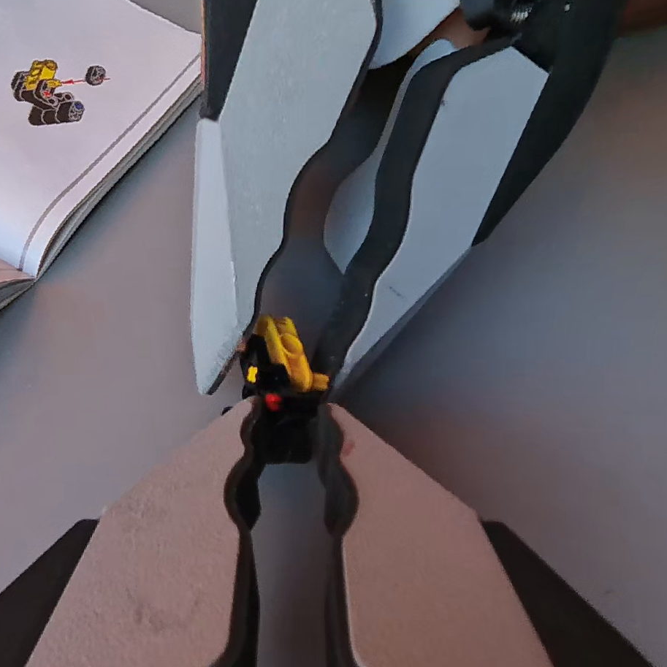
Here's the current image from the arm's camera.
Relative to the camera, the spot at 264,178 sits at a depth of 5.5 inches.
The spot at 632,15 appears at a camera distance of 11.9 inches.
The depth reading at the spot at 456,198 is 6.2 inches.
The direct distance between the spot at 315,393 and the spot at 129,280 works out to 2.9 inches.
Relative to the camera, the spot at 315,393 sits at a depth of 5.9 inches.
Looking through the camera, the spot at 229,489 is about 3.8 inches away.
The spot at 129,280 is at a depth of 7.2 inches.
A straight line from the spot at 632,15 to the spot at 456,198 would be 7.9 inches long.
